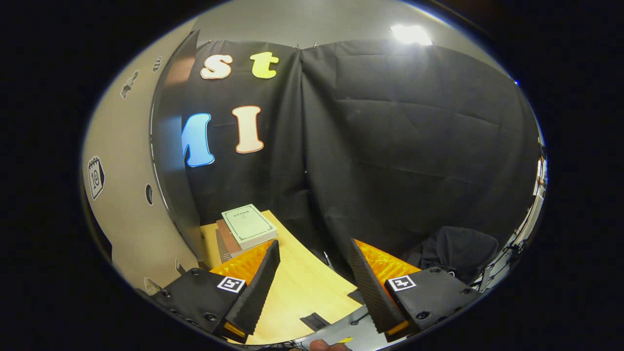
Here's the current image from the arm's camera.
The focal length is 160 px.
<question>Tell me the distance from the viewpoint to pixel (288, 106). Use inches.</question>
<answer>About 34 in.</answer>
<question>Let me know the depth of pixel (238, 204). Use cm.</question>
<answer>About 82 cm.</answer>
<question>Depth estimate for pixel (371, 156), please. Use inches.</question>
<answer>About 28 in.</answer>
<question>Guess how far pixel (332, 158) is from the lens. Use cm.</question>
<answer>About 82 cm.</answer>
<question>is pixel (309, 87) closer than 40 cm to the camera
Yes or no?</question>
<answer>No.</answer>
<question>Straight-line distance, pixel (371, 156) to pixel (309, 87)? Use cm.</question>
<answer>About 59 cm.</answer>
